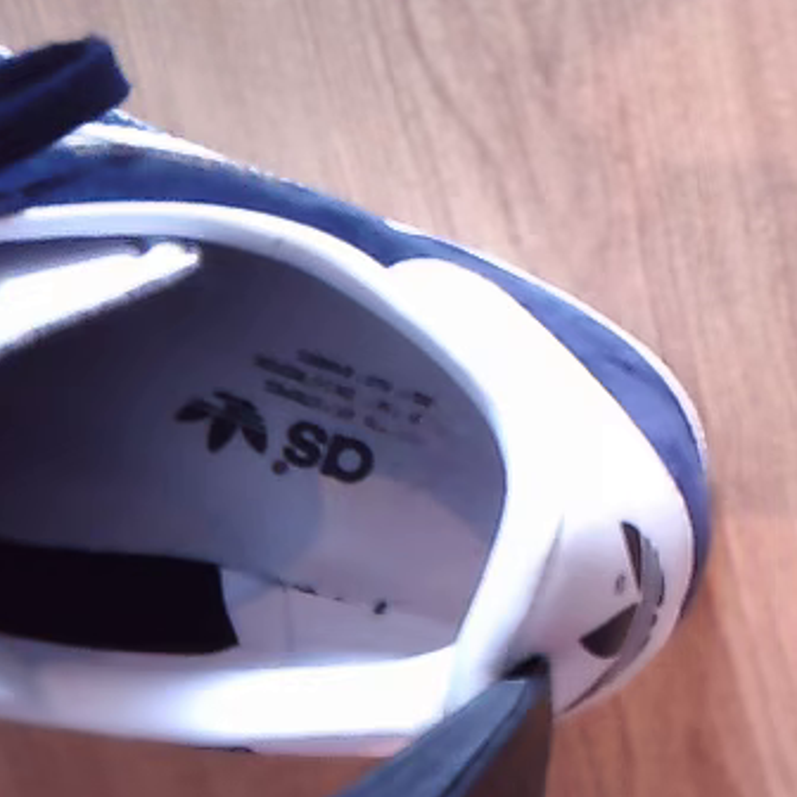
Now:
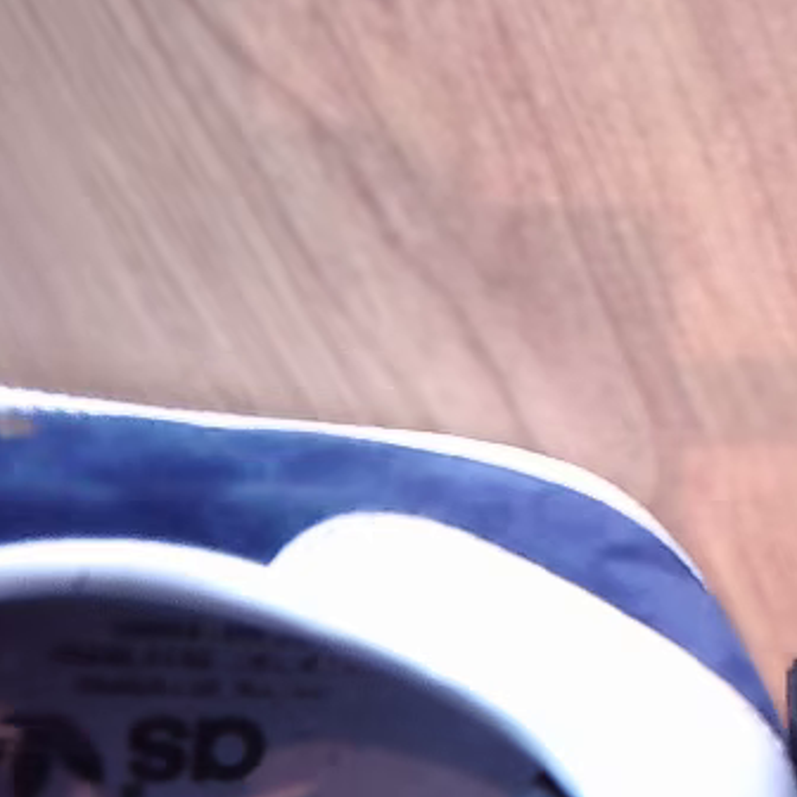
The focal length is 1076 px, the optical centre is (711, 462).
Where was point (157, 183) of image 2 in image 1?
[370, 181]
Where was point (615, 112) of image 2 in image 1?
[691, 188]
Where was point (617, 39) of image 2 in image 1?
[702, 139]
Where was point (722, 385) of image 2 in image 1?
[730, 396]
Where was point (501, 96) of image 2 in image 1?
[615, 163]
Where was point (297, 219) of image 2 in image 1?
[457, 222]
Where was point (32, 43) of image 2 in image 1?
[311, 74]
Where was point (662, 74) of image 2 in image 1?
[729, 168]
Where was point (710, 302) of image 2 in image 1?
[732, 334]
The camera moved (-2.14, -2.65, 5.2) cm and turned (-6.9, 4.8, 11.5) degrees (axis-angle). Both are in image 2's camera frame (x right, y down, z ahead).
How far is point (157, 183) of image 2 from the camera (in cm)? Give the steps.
Match in image 1: (370, 181)
Lens distortion: small
With the camera's turn undone = (370, 181) rotated by (6.9, -4.8, -11.5) degrees = (187, 116)
Shift in y = 116 − 183 = -67 px
Pixels from centre = 116 − 462 = -346 px
Depth = (focal length × move down − pixels from centre × move ahead) / shift = (1076 × (-2.65) − (-346) × 5.2) / (-67) = (-2851.4 − (-1799.2)) / (-67) = -1052.2 / (-67) = 15.7 cm
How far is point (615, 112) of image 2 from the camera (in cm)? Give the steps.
Match in image 1: (691, 188)
Lens distortion: small
With the camera's turn undone = (691, 188) rotated by (6.9, -4.8, -11.5) degrees = (528, 63)
Shift in x = 528 − 615 = -87 px
Pixels from centre = 528 − 711 = -183 px
Depth = (focal length × move right − pixels from centre × move ahead) / shift = (1076 × (-2.14) − (-183) × 5.2) / (-87) = (-2302.64 − (-951.6)) / (-87) = -1351.04 / (-87) = 15.5 cm
